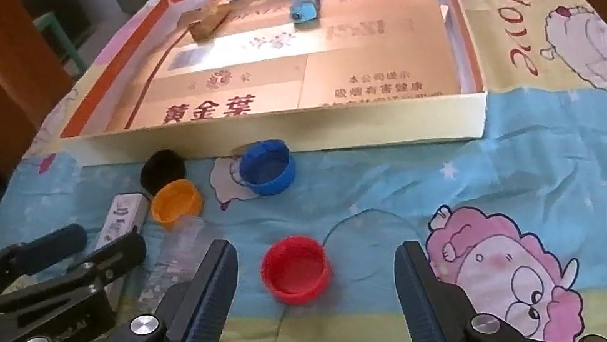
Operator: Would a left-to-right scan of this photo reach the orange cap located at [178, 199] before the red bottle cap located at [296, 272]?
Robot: Yes
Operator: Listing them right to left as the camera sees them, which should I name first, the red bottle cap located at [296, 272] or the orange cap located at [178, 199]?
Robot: The red bottle cap
